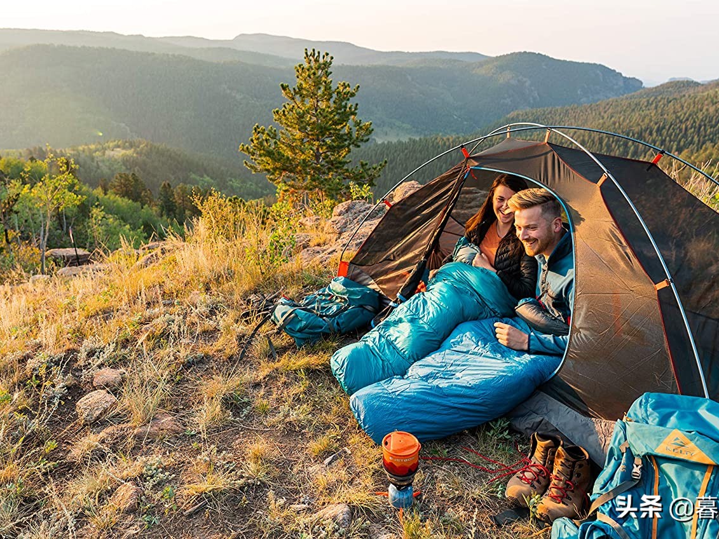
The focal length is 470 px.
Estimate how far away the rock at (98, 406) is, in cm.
364.8
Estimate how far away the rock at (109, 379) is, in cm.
398.4
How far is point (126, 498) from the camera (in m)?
2.811
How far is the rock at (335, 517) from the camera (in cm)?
265.0
